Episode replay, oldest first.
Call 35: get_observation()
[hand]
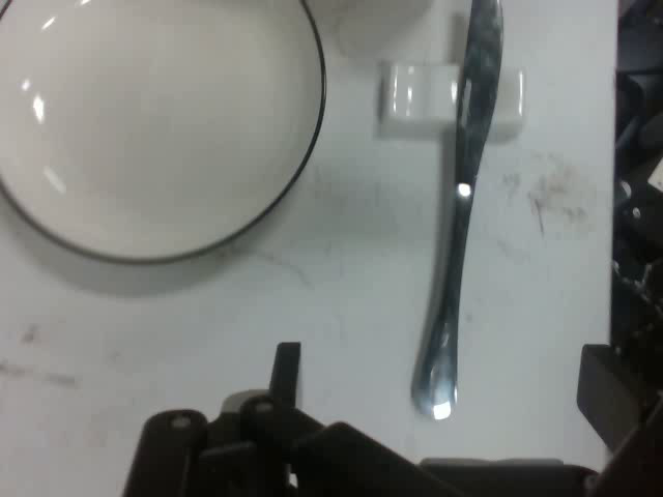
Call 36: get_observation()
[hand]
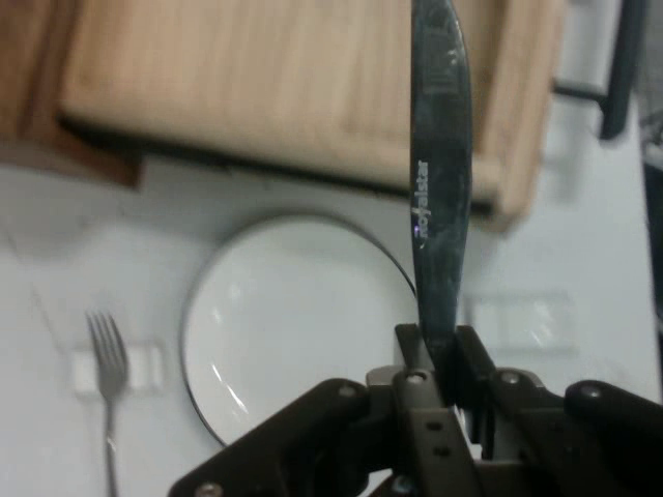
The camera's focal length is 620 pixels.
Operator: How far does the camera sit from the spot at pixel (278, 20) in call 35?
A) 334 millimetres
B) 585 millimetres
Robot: A
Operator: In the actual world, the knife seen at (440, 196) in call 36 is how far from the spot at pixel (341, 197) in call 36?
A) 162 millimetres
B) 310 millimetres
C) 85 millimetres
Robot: B
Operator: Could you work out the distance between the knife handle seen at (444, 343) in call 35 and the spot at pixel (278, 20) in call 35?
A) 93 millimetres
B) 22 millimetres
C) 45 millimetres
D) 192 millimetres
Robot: D
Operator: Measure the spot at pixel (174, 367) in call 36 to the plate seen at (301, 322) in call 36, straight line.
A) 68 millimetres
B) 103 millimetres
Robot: B
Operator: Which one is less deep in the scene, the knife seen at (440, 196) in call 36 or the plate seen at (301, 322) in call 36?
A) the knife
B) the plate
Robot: A
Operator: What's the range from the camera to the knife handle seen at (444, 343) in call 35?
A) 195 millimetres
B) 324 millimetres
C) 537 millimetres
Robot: B
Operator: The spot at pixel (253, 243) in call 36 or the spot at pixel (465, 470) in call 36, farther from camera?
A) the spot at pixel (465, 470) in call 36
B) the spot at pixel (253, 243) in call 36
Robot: B
